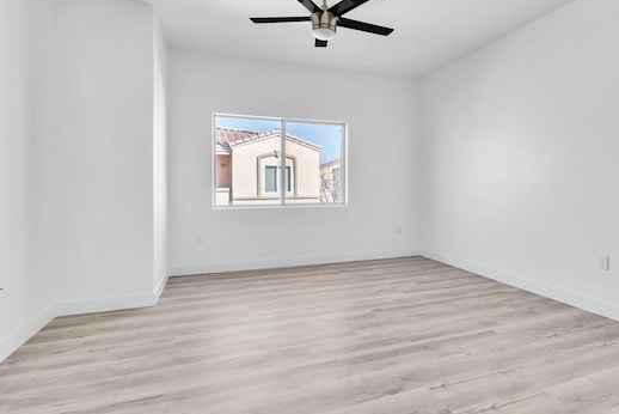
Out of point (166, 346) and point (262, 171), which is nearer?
point (166, 346)

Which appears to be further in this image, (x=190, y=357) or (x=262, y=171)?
(x=262, y=171)

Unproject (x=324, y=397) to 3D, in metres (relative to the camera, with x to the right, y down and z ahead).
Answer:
(0.08, 0.94, 1.78)

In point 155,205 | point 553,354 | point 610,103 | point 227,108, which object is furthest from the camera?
point 227,108

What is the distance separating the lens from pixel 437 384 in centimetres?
184

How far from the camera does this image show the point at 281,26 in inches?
138

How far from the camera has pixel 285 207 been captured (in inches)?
185

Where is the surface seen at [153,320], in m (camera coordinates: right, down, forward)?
(-1.23, 0.89, 2.92)

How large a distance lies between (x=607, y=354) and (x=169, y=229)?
4176 millimetres

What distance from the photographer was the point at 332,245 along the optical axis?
490 cm

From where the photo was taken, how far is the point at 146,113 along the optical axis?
10.4 feet

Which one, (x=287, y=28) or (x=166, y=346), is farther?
(x=287, y=28)

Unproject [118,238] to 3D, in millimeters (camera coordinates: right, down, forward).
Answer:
(-1633, 265, 3156)

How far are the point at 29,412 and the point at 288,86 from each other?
3983 mm

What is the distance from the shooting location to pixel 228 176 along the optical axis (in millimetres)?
4587

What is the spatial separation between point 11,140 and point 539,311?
4.13 meters

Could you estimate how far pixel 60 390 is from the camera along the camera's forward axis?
194cm

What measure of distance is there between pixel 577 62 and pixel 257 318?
349cm

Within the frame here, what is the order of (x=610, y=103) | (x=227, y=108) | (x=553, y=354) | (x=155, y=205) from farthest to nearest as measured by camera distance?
(x=227, y=108)
(x=155, y=205)
(x=610, y=103)
(x=553, y=354)

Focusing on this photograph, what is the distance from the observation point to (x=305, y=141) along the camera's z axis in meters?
4.86

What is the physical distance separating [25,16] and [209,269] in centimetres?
293

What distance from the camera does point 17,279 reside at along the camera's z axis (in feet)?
8.25

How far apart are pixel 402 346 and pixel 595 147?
7.52ft
